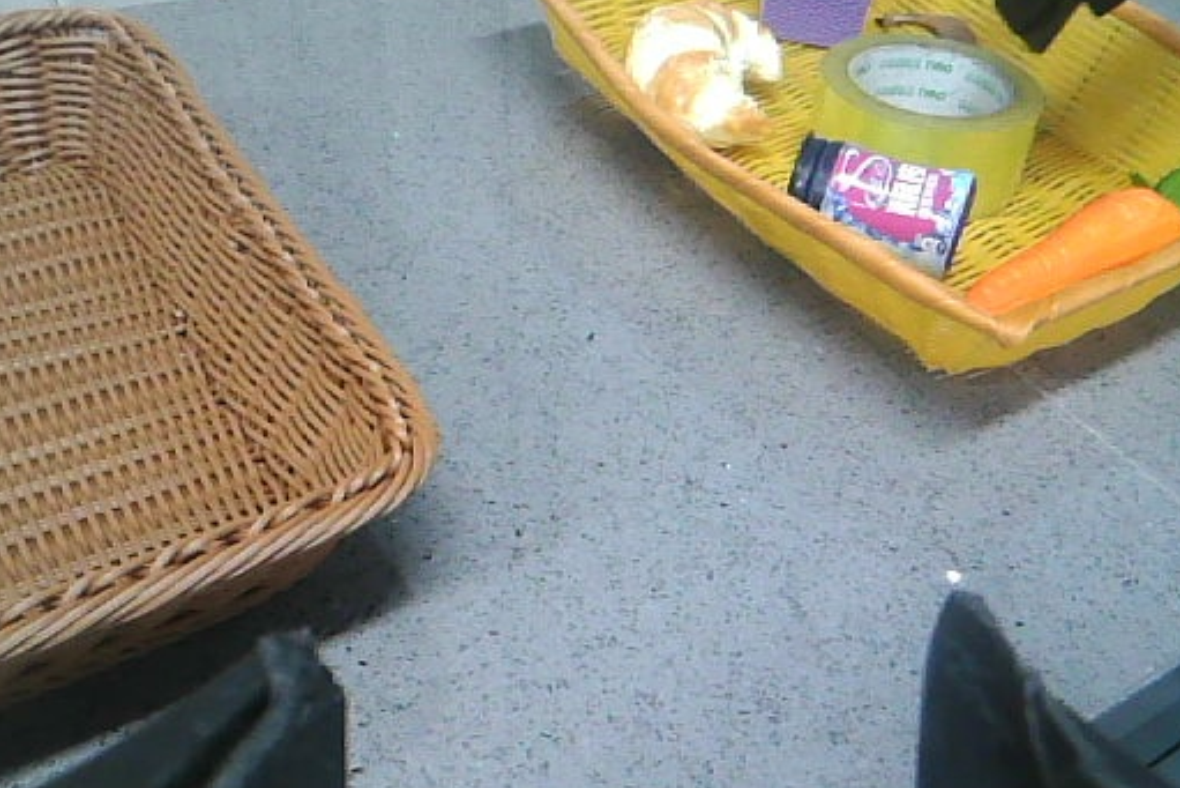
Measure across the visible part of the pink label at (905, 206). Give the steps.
Actual size ≈ 6.1 cm
Edge pixels: (829, 181), (962, 226)
Size in pixels = √((962 − 829)² + (226 − 181)²) = 140 px
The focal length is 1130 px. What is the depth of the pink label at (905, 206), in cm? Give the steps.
Distance from the camera = focal length × actual size / size in pixels = 1130 × 6.1 / 140 = 49.2 cm
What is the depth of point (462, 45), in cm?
66.9
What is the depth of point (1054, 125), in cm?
64.0
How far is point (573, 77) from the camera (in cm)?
65.1
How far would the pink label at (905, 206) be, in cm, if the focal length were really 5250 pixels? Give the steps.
Distance from the camera = focal length × actual size / size in pixels = 5250 × 6.1 / 140 = 228.7 cm
